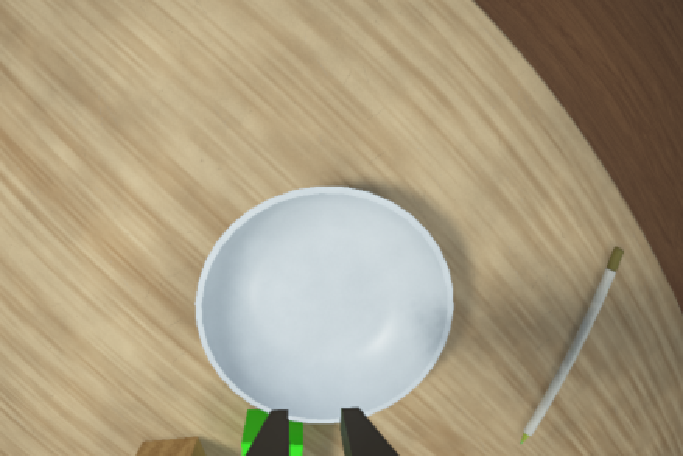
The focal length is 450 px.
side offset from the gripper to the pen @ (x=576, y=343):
Right 18 centimetres
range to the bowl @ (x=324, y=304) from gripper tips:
11 centimetres
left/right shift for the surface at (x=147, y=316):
Left 9 centimetres
